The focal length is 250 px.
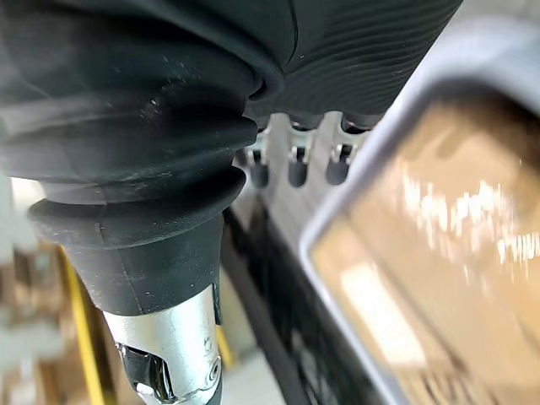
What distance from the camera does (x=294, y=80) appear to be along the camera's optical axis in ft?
0.234

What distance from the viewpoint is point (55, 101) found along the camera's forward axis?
0.130ft

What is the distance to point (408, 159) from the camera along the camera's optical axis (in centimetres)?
21.8

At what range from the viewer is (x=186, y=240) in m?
0.061

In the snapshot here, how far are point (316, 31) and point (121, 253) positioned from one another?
6.4 centimetres

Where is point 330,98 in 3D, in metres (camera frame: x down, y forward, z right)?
(-0.038, 0.083, 0.022)

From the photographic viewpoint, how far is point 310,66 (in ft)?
0.214

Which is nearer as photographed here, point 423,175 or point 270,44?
point 270,44

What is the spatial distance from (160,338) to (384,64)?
0.098 meters

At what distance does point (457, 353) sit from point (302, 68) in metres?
0.302

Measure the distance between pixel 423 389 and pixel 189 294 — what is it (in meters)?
0.377

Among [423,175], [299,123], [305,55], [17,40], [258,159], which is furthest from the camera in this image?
[423,175]

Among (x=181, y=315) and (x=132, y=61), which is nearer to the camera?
(x=132, y=61)

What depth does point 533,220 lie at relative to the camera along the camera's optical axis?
0.516 feet

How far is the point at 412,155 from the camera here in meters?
0.214

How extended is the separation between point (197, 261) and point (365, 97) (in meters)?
0.075

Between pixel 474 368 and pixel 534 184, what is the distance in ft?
0.587

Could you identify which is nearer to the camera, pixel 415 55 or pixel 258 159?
pixel 415 55

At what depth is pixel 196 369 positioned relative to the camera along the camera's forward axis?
7.9cm

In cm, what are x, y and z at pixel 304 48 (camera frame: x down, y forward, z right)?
(-3.8, 5.8, 0.9)

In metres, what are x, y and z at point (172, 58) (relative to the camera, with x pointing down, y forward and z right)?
(-0.026, 0.043, -0.015)

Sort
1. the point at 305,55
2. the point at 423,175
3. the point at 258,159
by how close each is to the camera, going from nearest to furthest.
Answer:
1. the point at 305,55
2. the point at 258,159
3. the point at 423,175

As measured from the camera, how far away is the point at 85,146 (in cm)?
4.2
